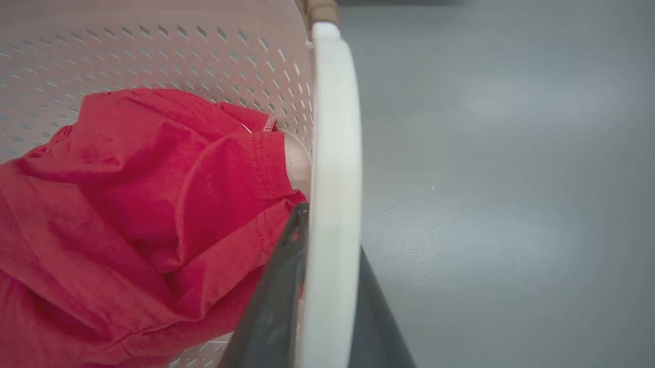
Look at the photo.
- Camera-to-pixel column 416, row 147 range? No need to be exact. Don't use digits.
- Eight inches.
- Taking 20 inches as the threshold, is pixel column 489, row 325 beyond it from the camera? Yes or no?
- No.
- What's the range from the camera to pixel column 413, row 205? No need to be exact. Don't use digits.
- Eight inches.
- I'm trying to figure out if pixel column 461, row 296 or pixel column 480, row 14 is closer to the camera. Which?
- Pixel column 461, row 296.
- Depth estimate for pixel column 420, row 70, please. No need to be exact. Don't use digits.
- Nine inches.
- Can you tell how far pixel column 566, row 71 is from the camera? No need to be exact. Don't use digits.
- Eight inches.
